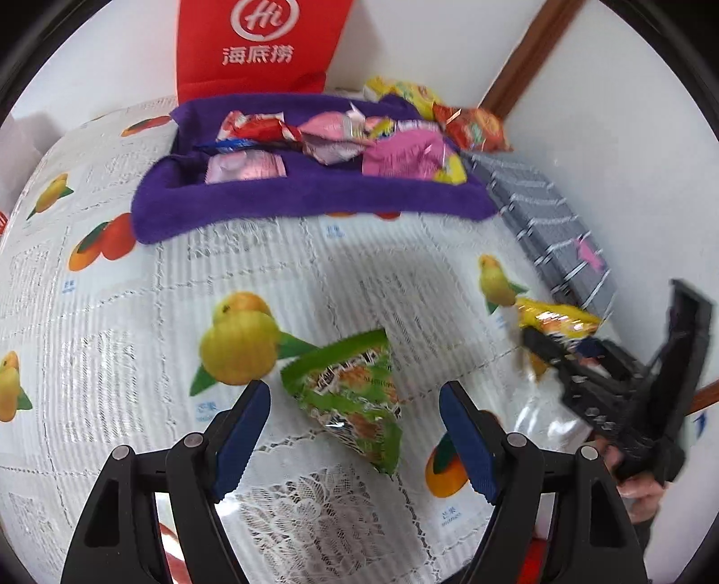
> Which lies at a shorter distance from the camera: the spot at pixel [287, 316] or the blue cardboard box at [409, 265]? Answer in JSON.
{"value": null}
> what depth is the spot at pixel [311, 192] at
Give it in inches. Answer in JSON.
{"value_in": 8}
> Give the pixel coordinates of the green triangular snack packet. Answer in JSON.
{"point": [351, 395]}
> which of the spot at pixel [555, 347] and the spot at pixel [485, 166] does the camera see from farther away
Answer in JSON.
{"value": "spot at pixel [485, 166]"}
